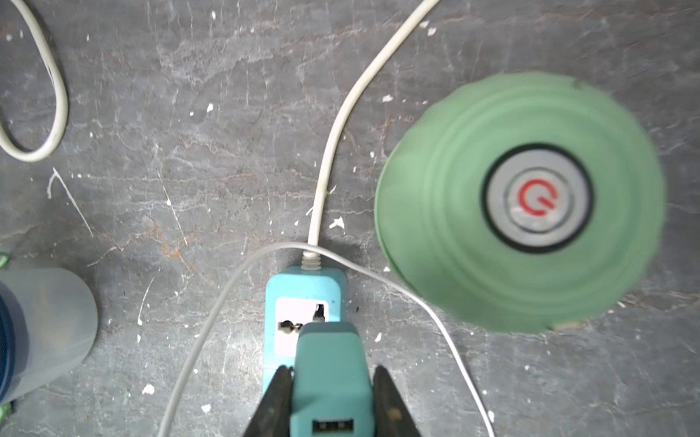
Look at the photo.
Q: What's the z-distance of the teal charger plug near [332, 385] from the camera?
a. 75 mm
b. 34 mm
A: a
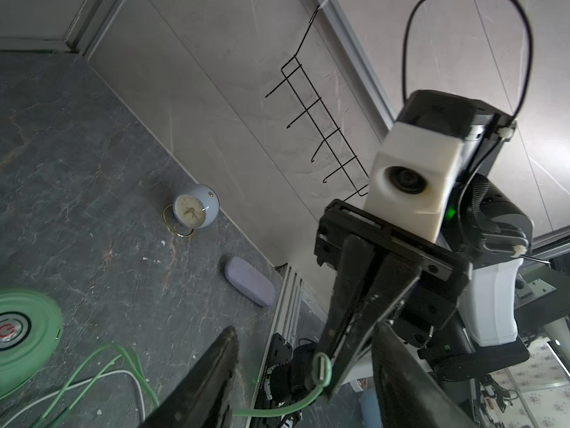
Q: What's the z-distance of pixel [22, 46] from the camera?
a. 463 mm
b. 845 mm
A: a
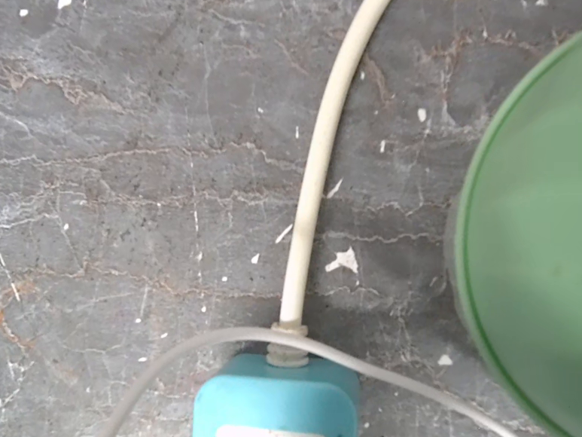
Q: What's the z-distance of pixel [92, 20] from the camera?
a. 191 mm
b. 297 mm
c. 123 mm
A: a
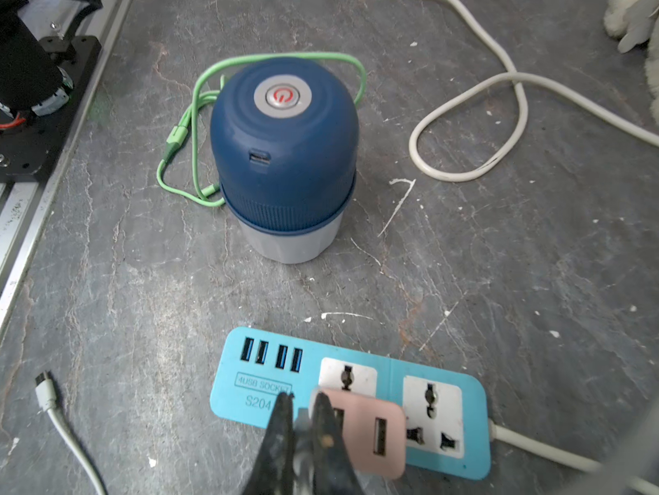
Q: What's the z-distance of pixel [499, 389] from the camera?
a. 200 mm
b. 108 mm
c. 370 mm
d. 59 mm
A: a
